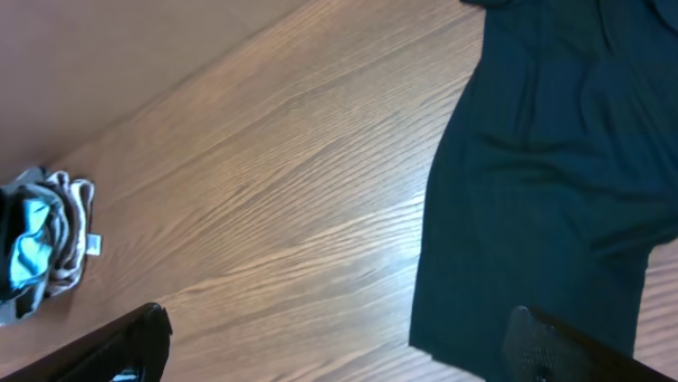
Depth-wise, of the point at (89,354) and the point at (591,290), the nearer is the point at (89,354).
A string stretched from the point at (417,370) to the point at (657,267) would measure 277 millimeters.
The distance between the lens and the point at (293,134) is 564 millimeters.
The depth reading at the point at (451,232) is 445 millimeters.
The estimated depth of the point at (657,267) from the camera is 367 millimeters.
